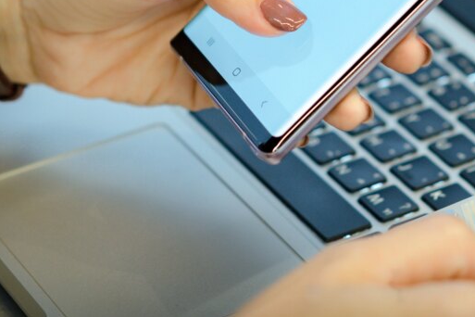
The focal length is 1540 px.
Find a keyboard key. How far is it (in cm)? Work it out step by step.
Position in the image: (292, 183)
Endpoints: (195, 113), (358, 231)
Span in the image = √((358 - 195)² + (231 - 113)²) = 201 px
True span ≈ 7.5 cm
Depth = focal length · true span / span in the image = 1540 · 7.5 / 201 = 57.5 cm
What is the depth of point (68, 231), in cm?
55.7
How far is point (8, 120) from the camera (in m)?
0.618
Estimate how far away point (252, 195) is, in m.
0.578
